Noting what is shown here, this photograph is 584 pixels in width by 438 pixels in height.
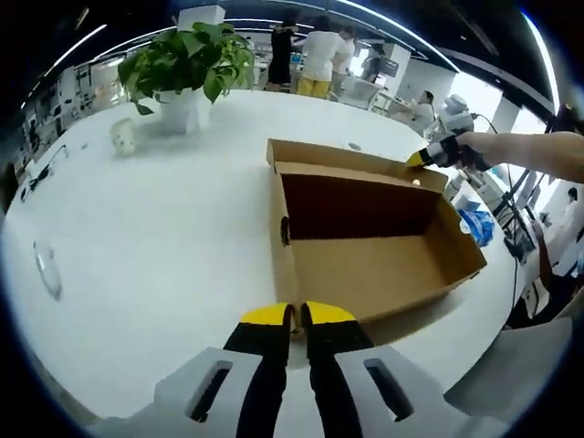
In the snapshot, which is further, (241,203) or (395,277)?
(241,203)

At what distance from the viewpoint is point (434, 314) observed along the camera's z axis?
0.210 m

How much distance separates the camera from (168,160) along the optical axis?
323mm

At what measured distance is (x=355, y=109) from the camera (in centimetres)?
92.9

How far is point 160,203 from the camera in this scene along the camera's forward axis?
0.815ft

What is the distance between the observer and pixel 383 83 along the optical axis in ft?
9.341

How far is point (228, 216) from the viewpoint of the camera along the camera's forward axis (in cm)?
26.2

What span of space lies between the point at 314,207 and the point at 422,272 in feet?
0.681

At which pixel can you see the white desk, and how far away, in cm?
(146, 237), 20.5 cm

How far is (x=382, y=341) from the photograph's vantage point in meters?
0.179

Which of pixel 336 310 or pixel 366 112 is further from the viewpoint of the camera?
pixel 366 112

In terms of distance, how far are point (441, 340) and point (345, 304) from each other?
0.179 meters

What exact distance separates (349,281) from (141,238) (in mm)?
285

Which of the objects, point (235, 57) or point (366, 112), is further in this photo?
point (366, 112)

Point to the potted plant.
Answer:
(182, 64)

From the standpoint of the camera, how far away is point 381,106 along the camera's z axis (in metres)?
4.116

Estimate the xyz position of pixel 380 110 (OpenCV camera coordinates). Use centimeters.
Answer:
(211.7, -275.7, 410.6)

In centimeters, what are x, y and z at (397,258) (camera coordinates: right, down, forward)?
(14.9, 6.2, 26.0)

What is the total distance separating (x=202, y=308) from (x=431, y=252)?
0.365 m

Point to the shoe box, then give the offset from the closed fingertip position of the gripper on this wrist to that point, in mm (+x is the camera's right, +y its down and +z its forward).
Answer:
(365, 246), offset (97, -9, 138)
